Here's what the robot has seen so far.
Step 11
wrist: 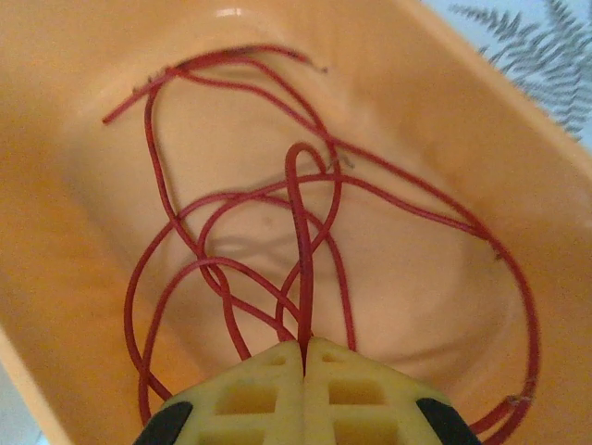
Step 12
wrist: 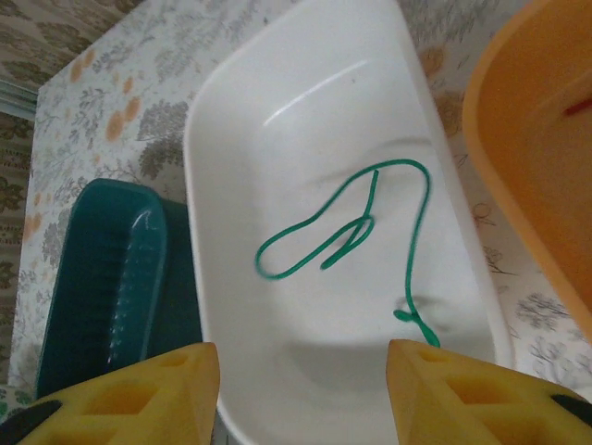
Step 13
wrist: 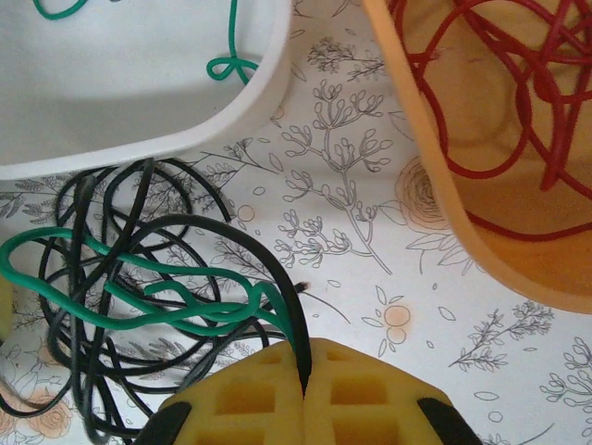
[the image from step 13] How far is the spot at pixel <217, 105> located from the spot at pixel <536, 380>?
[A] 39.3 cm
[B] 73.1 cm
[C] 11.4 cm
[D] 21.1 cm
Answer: D
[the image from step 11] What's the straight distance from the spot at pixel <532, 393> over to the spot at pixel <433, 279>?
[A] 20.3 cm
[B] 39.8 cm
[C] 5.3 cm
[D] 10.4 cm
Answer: C
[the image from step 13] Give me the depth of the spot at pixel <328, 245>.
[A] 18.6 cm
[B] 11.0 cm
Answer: A
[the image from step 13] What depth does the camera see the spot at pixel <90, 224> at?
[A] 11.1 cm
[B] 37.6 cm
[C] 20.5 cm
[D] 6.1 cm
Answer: C
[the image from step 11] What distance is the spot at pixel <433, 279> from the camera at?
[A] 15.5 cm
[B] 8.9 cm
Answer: A
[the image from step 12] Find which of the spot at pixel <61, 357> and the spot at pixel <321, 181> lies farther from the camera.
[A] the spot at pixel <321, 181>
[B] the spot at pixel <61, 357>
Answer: B
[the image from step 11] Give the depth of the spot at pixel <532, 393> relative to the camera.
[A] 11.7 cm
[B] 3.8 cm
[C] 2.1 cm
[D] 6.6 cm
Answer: A
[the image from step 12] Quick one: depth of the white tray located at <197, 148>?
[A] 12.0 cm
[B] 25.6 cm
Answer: B
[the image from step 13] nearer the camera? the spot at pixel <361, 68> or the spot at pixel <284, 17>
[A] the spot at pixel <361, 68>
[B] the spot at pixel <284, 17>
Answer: B
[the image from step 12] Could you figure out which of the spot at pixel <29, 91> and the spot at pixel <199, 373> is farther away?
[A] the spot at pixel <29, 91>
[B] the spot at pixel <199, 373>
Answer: A
